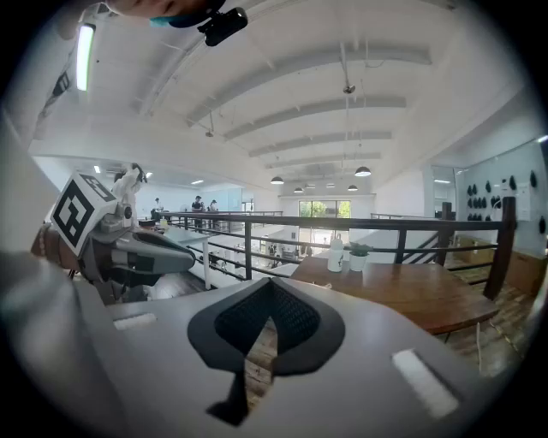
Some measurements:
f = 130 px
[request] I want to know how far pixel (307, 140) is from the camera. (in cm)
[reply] 426.3 cm.
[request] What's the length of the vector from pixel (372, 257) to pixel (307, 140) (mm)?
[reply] 4629 mm.
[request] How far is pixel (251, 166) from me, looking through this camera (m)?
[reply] 5.463 m.
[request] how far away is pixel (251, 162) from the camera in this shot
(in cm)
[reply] 544.1 cm.
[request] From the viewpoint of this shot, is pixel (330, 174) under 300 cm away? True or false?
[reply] False.
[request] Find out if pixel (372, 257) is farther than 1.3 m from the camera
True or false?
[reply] False.
